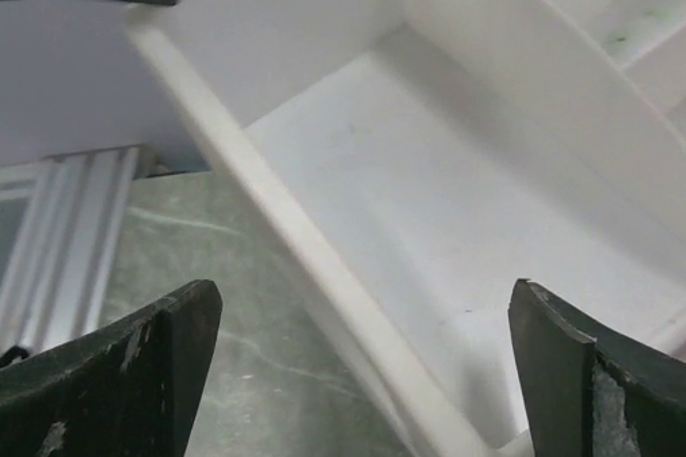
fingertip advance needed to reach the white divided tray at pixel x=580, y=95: 6.3 cm
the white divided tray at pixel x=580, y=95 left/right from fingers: 6.5 cm to the right
